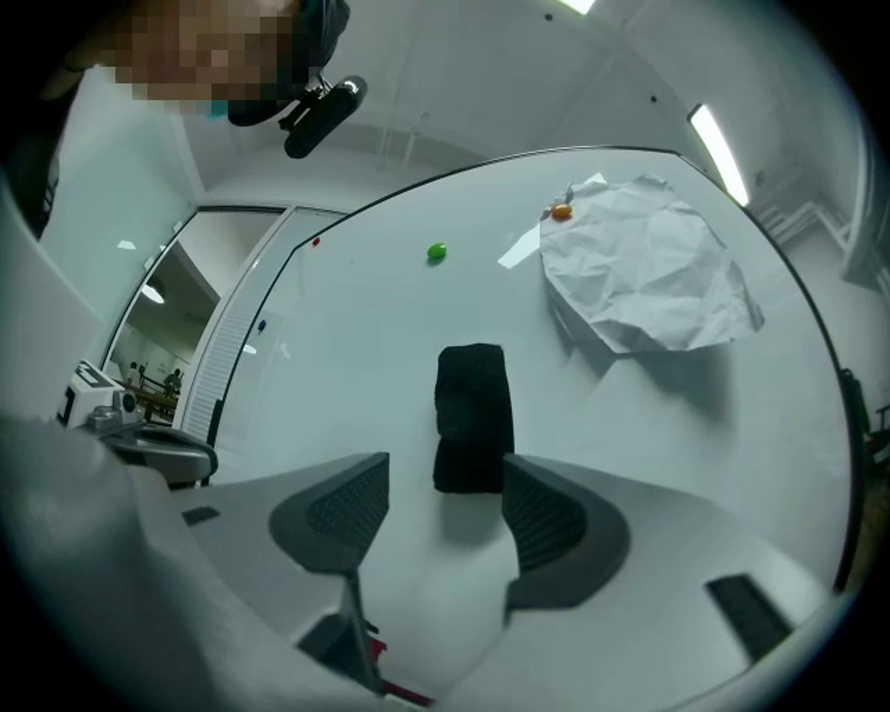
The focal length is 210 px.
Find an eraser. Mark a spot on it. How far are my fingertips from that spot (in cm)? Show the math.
Where the fingertips would meet: at (433, 453), depth ≈ 10.7 cm
Eraser: at (472, 417), depth ≈ 13.8 cm
Ahead = object depth − fingertip depth = 13.8 − 10.7 = 3.1 cm
Right of the fingertips ≈ 2.4 cm
Down from the fingertips ≈ -1.0 cm
Straight-line distance = √(ahead² + right² + down²) = √(3.1² + 2.4² + (-1.0)²) = 4.0 cm
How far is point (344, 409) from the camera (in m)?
0.234
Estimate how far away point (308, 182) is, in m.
1.081
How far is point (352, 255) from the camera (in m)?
0.390
